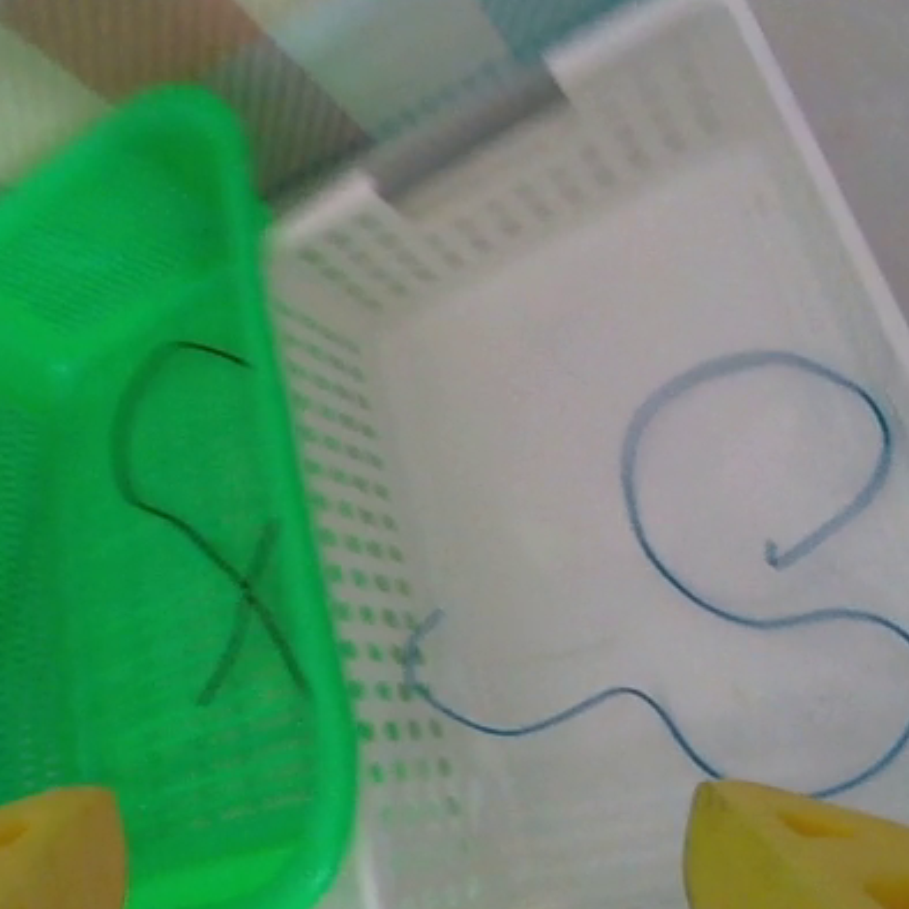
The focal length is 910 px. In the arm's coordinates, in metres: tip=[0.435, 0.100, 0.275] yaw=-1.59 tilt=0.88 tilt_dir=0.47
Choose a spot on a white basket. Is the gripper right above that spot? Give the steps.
White basket: pixel (536, 326)
Spot straight below the gripper: (780, 776)
Error right in the picture ~ -0.077 m
Error up in the picture ~ 0.190 m
Picture right, in the arm's axes = (cos(yaw), sin(yaw)) = (cos(-1.59), sin(-1.59)) = (-0.019, -1.000)
Picture up, in the arm's axes = (-sin(yaw), cos(yaw)) = (1.000, -0.019)
Move = error right * picture right + error up * picture up = -0.077 * (-0.019, -1.000) + 0.190 * (1.000, -0.019) = (0.191, 0.073) m
Goal = tip + move = (0.435, 0.100) + (0.191, 0.073) = (0.626, 0.173) m
Distance to move = sqrt(0.191**2 + 0.073**2) = 0.204 m
Lined up (within 0.02 m)? 0.204 >= 0.02, so no
